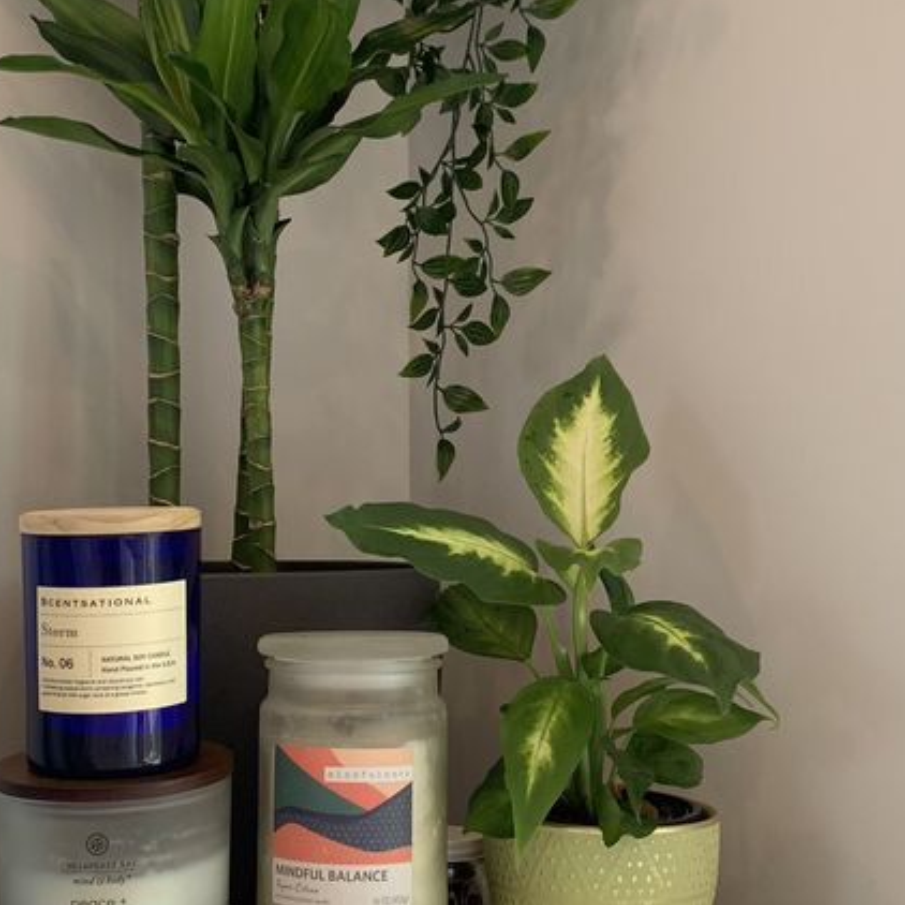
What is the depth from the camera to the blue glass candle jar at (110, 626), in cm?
87.3
